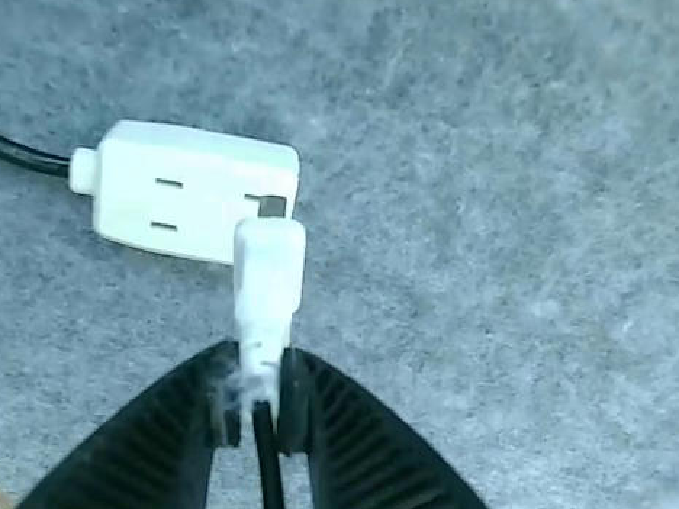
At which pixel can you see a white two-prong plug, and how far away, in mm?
(267, 279), 133 mm

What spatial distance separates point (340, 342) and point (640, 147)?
100 mm

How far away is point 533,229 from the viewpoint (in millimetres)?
187

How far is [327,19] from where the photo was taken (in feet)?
0.52

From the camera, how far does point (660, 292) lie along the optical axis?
0.653 ft

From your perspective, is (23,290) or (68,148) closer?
(68,148)

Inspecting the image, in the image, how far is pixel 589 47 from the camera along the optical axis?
0.16 m

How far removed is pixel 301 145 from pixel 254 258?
0.05 m

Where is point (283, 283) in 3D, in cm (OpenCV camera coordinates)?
(-1.1, 0.6, 13.4)

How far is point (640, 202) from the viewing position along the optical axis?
184mm

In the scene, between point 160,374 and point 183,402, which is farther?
point 160,374

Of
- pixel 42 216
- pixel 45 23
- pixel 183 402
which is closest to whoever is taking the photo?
pixel 183 402

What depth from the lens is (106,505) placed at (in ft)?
0.28

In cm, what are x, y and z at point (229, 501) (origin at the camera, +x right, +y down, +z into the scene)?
(-3.9, 8.8, 23.4)

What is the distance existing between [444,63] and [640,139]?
56 millimetres

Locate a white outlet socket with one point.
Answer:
(198,192)

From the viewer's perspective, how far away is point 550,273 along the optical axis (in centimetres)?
19.4

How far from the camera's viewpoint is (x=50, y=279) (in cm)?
18.9
